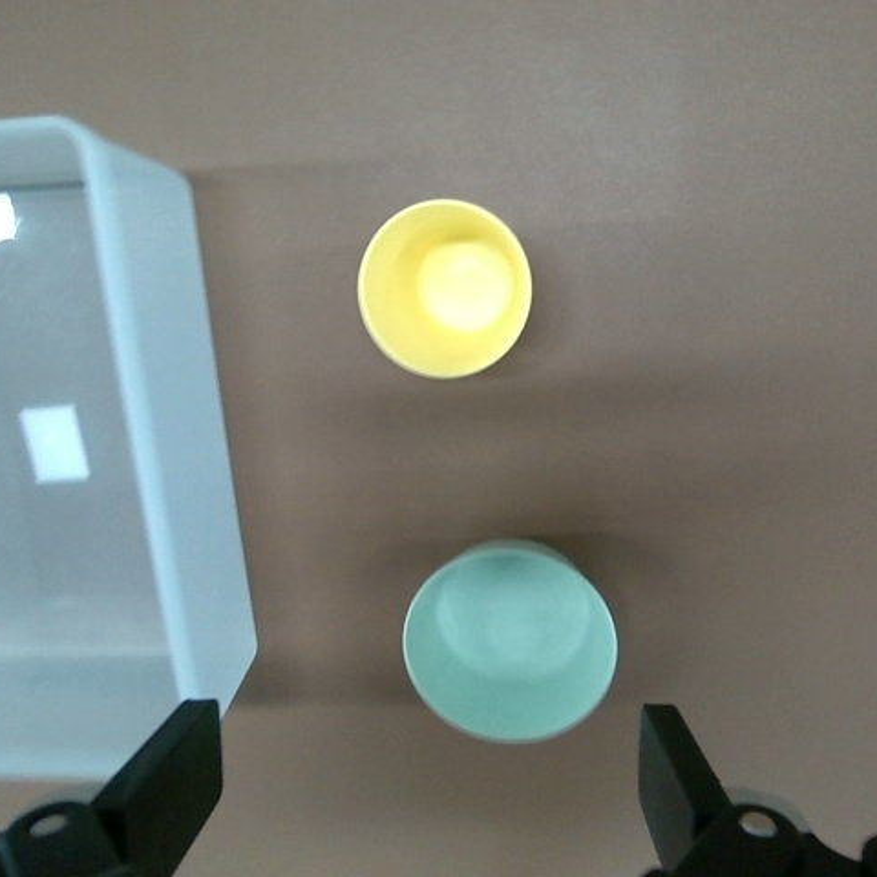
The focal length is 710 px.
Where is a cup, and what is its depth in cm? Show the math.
Position in the image: (512, 647)
Edges: (437, 573), (583, 719)
Size in the image = sqrt((583 - 437)^2 + (719 - 573)^2) = 206 px
Actual size: about 11.9 cm
Distance = focal length * actual size / size in the image = 710 * 11.9 / 206 = 41.0 cm
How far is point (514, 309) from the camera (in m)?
0.35
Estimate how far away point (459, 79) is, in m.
0.36
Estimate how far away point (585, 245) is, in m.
0.38
